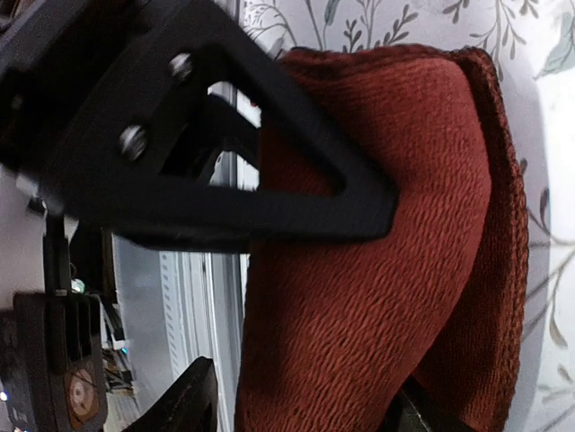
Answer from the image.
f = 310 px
Check whether the distance from the camera to the surface at (442, 99) exceeds 15 centimeters.
A) No
B) Yes
A)
Depth-wise, which is further back, the surface at (378, 322) or the surface at (207, 115)?
A) the surface at (207, 115)
B) the surface at (378, 322)
A)
Straight-line distance, the surface at (378, 322) to the surface at (163, 185)?
A) 3.5 centimeters
B) 5.4 centimeters
B)
Determine whether the surface at (201, 294) is positioned at a distance of less than 30 centimeters from the camera.
A) Yes
B) No
A)
Which of the two, the surface at (275, 172) or the surface at (44, 177), is further from the camera?
A) the surface at (275, 172)
B) the surface at (44, 177)
A)
So how far away from us is the surface at (163, 185) in this picture?
A) 5.6 centimeters
B) 10.6 centimeters
C) 3.0 centimeters
A)
How much is the distance from the surface at (442, 99) to the surface at (44, 177)?
A) 80.2 centimeters
B) 18.7 centimeters
C) 38.8 centimeters
D) 9.1 centimeters
D)
